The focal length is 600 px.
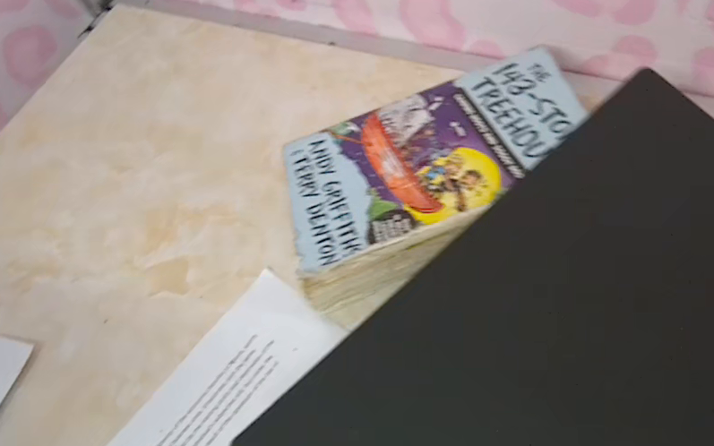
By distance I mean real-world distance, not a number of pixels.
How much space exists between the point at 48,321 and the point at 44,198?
11.8cm

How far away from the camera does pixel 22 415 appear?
0.417 m

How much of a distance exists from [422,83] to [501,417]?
0.250m

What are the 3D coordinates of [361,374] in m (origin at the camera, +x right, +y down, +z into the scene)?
(0.005, 0.080, 0.335)

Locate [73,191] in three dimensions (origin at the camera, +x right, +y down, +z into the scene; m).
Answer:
(-0.218, -0.020, 0.527)

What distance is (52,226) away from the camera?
51.1 cm

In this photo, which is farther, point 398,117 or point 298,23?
point 298,23

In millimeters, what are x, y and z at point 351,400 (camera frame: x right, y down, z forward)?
(-1, 93, 331)

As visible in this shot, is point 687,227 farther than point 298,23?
No

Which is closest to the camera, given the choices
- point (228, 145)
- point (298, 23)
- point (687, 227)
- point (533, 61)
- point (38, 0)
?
point (687, 227)

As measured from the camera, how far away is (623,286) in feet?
1.018

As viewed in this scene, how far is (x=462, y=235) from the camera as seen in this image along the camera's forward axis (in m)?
0.350

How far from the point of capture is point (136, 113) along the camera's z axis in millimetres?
556

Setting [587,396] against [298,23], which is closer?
[587,396]

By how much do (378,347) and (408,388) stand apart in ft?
0.090

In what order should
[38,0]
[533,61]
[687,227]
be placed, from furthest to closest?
[38,0], [533,61], [687,227]

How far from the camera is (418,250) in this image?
354mm

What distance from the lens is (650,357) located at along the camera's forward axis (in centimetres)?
29.0

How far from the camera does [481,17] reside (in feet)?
1.511

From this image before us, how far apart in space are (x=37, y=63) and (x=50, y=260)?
0.986ft

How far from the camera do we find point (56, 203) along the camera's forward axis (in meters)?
0.524

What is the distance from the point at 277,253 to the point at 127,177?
16.3 centimetres

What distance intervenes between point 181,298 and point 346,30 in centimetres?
26.3
